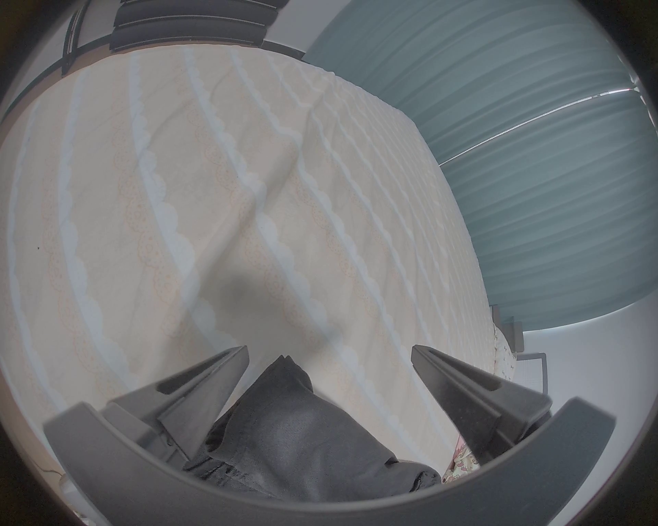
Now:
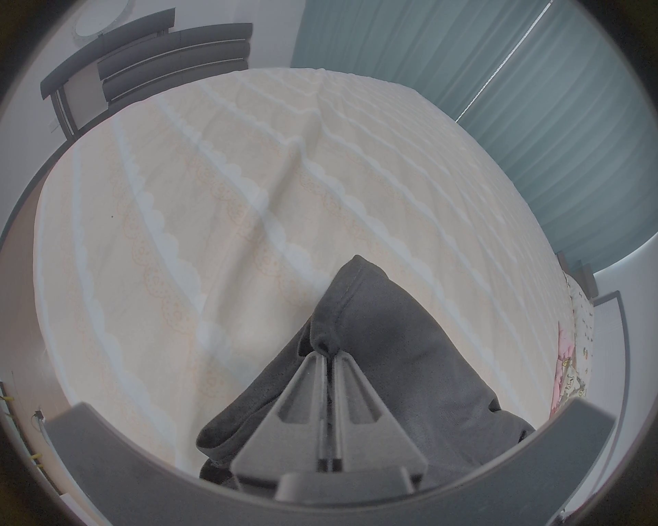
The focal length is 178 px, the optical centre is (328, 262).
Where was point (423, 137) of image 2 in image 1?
[403, 188]
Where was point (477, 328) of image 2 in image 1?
[388, 401]
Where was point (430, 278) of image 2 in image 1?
[355, 364]
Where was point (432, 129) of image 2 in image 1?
[415, 177]
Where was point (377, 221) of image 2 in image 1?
[319, 305]
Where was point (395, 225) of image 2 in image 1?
[337, 309]
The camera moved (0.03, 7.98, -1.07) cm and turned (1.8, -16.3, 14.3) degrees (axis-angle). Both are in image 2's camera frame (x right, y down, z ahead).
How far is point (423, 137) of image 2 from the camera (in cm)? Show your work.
Same point in image 1: (403, 188)
Lens distortion: too large to triangulate
Estimated depth: about 31.6 cm
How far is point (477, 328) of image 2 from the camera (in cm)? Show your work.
Same point in image 1: (388, 401)
Lens distortion: too large to triangulate
Estimated depth: about 15.8 cm
